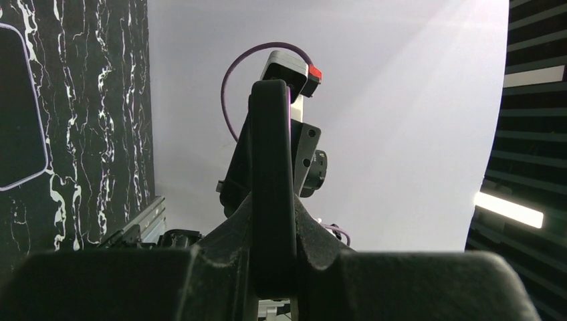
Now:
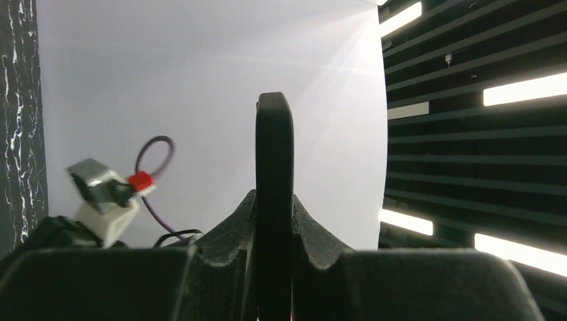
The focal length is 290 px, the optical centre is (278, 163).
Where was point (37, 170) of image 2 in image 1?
[145, 123]
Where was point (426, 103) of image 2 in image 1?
[560, 67]
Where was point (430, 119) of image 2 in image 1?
[562, 88]
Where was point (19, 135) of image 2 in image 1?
[132, 91]
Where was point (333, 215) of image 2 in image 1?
[419, 192]
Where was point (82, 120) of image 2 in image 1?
[180, 79]
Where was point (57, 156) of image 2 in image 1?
[160, 112]
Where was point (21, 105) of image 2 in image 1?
[134, 64]
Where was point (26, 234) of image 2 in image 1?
[137, 177]
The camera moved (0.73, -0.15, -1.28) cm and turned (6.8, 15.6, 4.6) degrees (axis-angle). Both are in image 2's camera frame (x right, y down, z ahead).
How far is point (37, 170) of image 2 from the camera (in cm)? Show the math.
In image 1: (145, 123)
Lens distortion: small
With the camera's turn undone = (145, 123) rotated by (-6.8, -15.6, -4.6) degrees = (32, 170)
Disparity in x = 32 − 37 = -5 px, too small to triangulate
Depth by eye ≈ 58.9 cm
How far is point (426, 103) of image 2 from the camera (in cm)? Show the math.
In image 1: (560, 67)
Lens distortion: small
With the camera's turn undone = (560, 67) rotated by (-6.8, -15.6, -4.6) degrees = (425, 103)
Disparity in x = 425 − 426 = -1 px, too small to triangulate
Depth by eye ≈ 224.8 cm
